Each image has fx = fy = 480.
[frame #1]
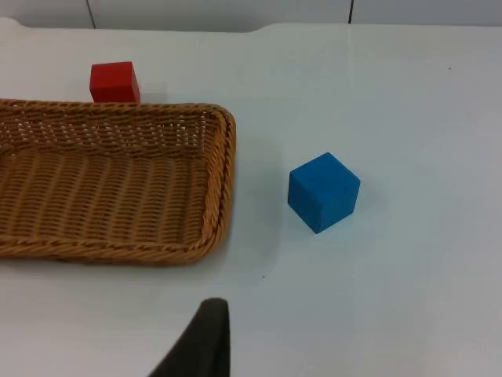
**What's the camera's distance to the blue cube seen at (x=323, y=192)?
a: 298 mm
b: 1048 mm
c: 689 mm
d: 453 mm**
d: 453 mm

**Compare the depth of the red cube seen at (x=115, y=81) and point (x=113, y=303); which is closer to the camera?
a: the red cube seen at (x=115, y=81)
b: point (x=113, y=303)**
b: point (x=113, y=303)

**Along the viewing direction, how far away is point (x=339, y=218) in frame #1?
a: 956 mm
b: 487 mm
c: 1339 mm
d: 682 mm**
b: 487 mm

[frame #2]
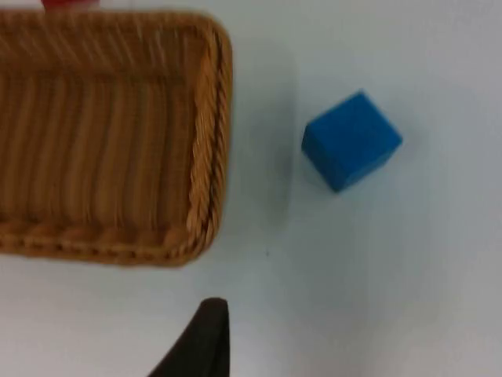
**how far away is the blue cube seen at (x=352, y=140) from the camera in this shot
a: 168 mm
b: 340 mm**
b: 340 mm

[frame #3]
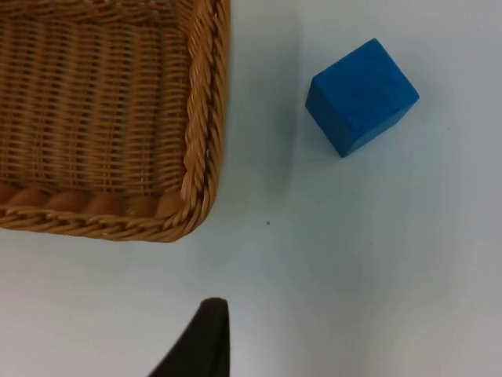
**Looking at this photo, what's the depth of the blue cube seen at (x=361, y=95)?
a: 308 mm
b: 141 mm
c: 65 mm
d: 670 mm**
a: 308 mm

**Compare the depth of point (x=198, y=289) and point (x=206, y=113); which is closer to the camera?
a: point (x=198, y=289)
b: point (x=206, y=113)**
b: point (x=206, y=113)

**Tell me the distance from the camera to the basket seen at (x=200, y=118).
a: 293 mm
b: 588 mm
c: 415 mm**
a: 293 mm

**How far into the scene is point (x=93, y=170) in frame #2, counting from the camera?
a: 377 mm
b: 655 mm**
a: 377 mm

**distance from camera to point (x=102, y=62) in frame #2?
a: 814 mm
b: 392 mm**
b: 392 mm

